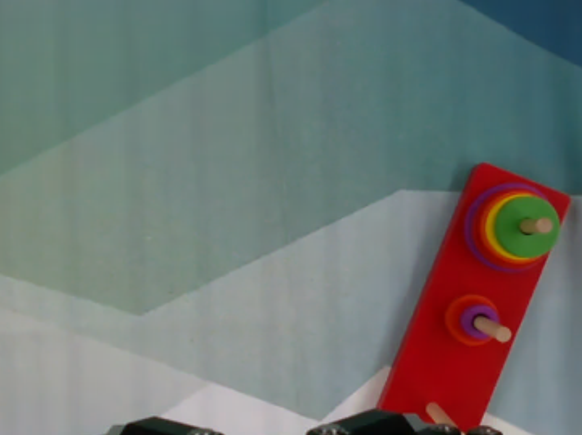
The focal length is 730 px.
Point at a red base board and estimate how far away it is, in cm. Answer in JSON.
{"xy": [445, 372], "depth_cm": 43.6}
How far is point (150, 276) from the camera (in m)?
0.45
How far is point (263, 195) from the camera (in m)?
0.45
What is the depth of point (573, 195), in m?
0.45
